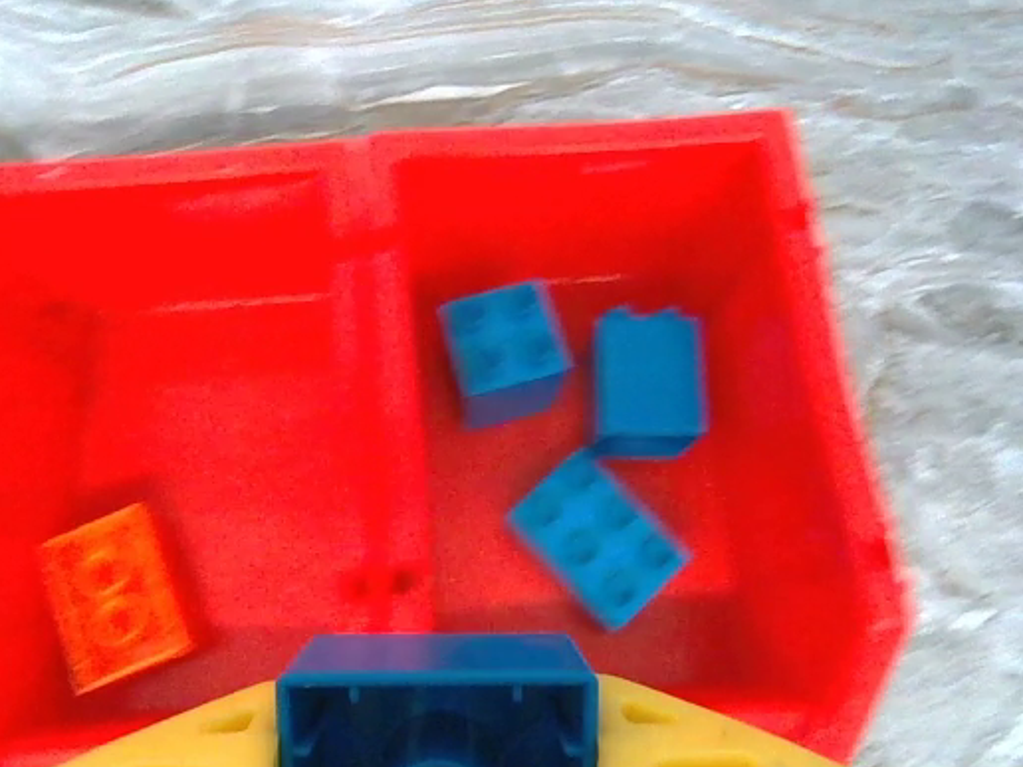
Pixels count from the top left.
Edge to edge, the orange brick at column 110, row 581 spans 3.5 cm.
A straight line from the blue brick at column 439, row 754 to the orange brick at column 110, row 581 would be 19.7 cm long.
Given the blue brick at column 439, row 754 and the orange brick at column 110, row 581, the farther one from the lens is the orange brick.
